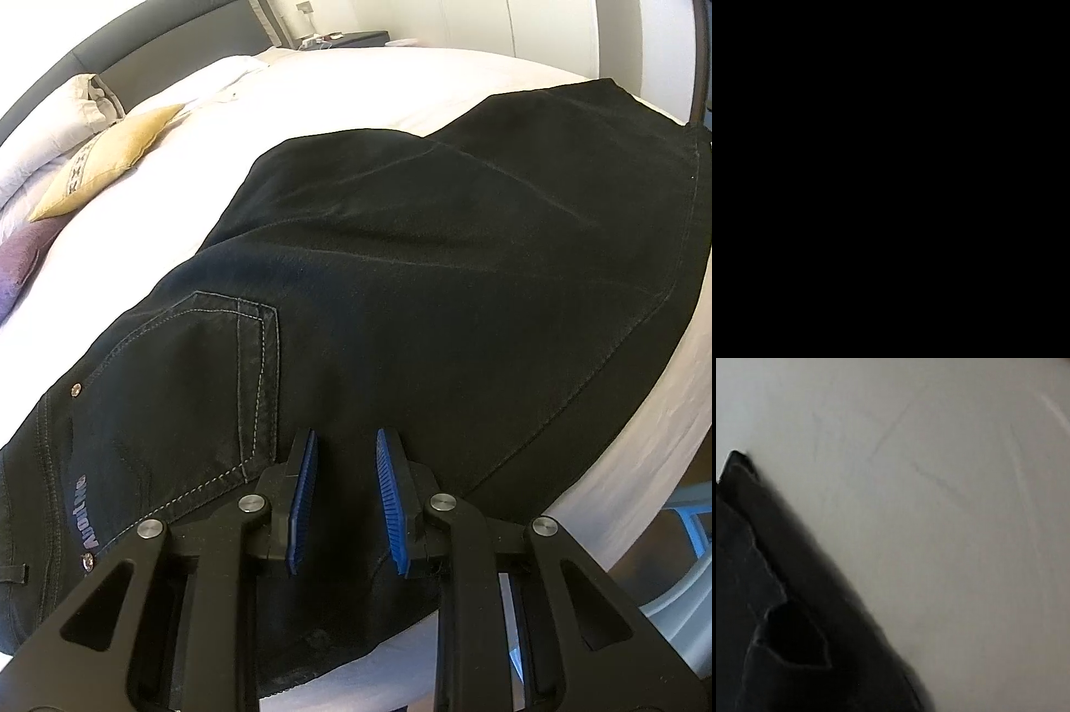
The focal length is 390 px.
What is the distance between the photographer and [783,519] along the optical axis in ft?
0.604

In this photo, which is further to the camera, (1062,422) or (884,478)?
(884,478)

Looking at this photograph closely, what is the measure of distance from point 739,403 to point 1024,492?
0.712 ft

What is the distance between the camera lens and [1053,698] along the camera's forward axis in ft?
0.320

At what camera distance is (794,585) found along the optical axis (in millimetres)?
165

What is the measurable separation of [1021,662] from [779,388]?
0.668 ft

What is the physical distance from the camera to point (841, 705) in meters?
0.134

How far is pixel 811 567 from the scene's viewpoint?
164mm

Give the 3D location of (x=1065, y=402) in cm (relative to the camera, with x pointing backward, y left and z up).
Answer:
(-11.8, -6.1, 4.6)

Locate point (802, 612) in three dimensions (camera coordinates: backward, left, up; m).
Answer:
(-0.148, 0.036, -0.031)

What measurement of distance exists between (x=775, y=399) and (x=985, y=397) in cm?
14.0

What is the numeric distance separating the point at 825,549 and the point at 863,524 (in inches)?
0.88

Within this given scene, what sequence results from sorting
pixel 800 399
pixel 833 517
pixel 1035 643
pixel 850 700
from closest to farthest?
1. pixel 1035 643
2. pixel 850 700
3. pixel 833 517
4. pixel 800 399

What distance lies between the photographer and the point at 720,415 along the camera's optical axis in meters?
0.273

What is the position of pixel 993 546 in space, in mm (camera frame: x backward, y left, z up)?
(-122, -32, -2)

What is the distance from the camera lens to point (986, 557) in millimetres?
122

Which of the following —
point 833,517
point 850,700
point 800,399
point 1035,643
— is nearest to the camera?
point 1035,643

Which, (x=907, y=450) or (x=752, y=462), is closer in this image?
(x=907, y=450)

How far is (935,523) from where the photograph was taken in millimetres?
137

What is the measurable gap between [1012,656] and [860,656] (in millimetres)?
57

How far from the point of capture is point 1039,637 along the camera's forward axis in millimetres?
106

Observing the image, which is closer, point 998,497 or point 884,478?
point 998,497
